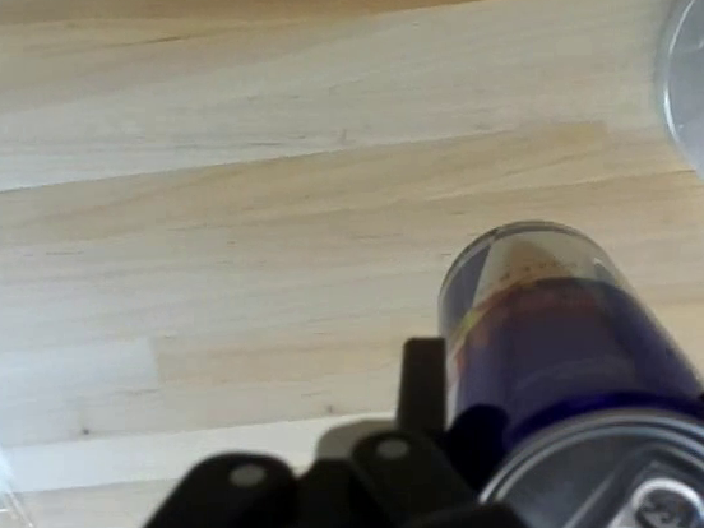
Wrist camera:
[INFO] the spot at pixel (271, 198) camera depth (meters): 0.51
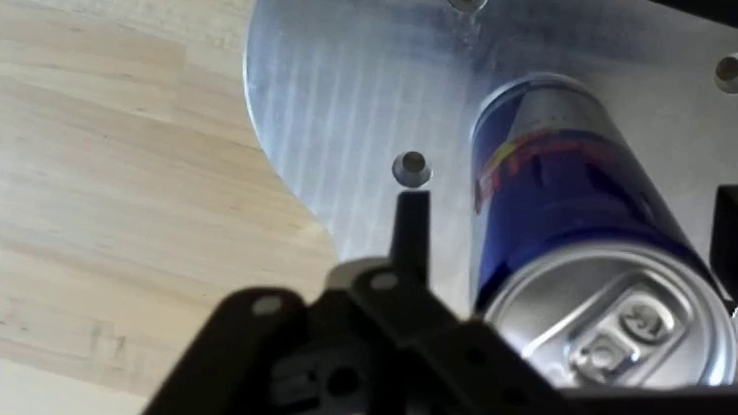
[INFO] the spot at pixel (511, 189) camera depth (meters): 0.18
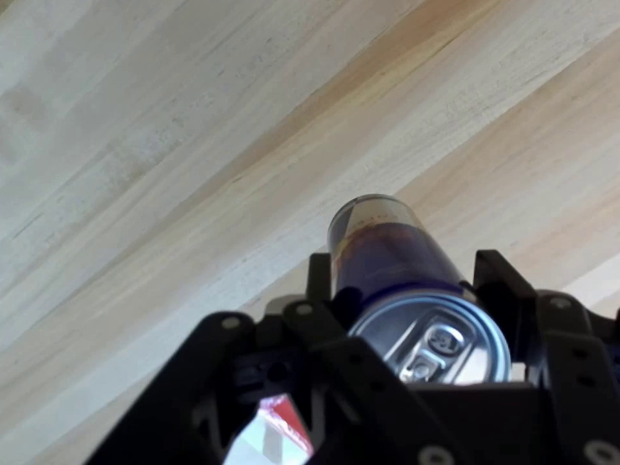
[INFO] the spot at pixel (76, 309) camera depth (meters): 0.41
